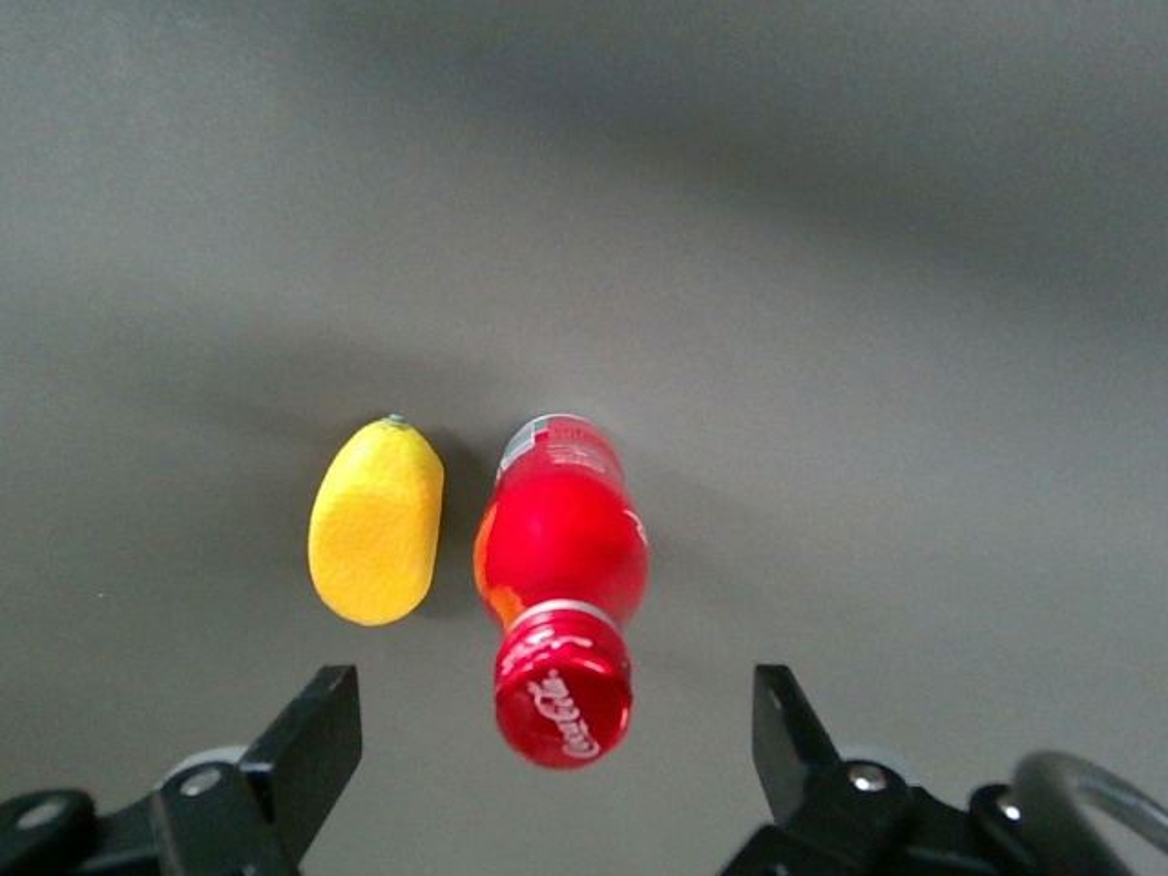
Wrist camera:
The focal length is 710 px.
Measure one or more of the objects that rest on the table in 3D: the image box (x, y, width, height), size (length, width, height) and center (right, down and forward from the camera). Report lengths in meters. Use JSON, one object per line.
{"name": "red plastic bottle", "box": [474, 414, 174, 354], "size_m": [0.046, 0.042, 0.166], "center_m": [-0.007, 0.025, 0.218]}
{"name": "yellow lemon", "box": [308, 416, 135, 210], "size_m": [0.074, 0.044, 0.043], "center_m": [-0.078, 0.030, 0.278]}

